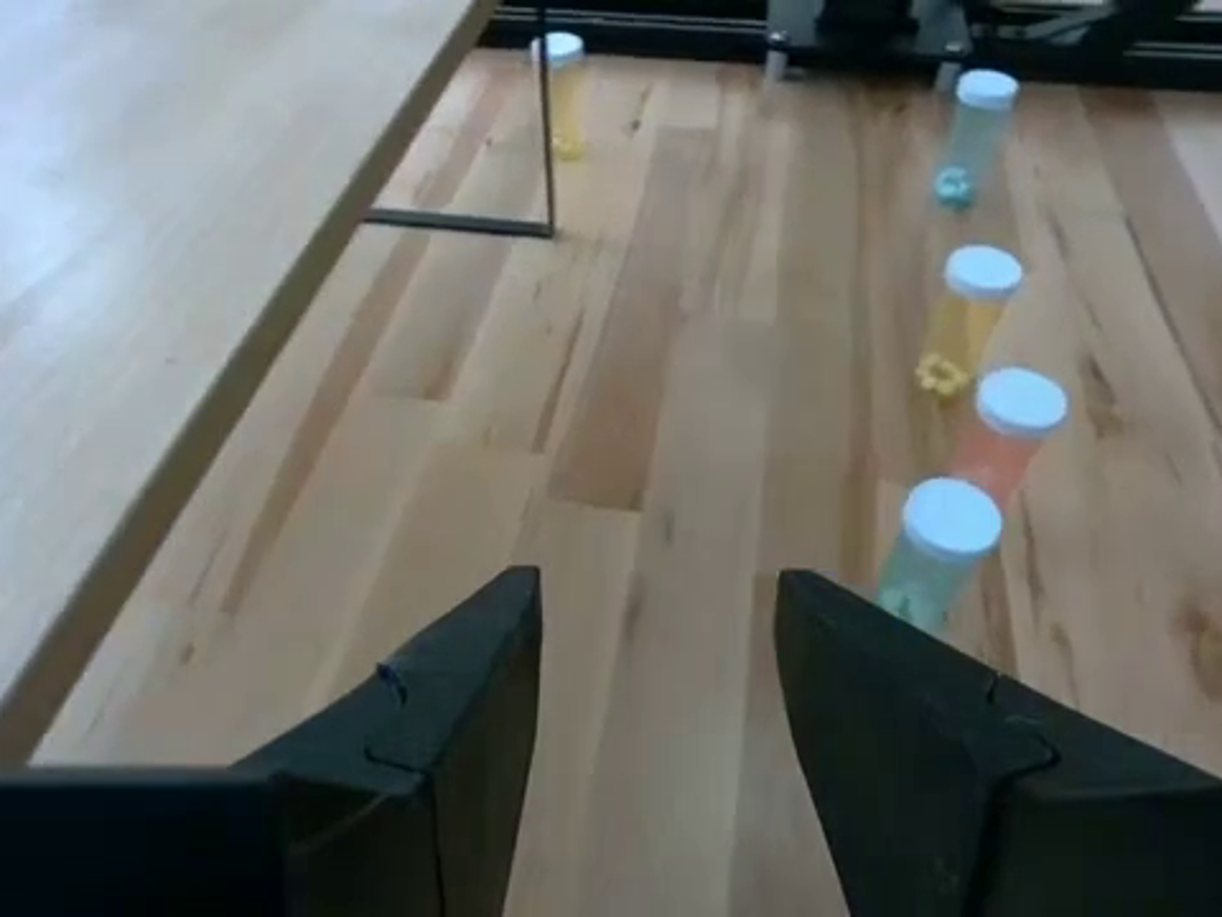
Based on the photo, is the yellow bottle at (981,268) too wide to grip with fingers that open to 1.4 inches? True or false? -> False.
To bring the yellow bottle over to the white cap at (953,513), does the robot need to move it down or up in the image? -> Down.
